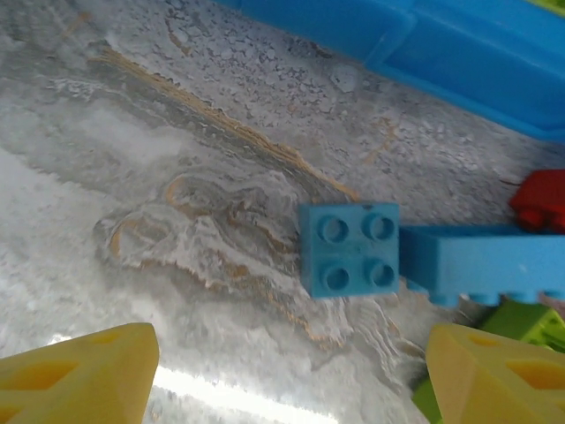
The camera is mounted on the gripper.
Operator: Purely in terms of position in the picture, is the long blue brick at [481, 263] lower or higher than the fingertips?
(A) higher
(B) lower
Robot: A
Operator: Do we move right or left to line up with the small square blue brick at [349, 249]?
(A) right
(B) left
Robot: A
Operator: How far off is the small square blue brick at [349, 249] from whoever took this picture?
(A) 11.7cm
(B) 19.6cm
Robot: A
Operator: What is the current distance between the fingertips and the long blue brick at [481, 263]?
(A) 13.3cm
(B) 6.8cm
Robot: B
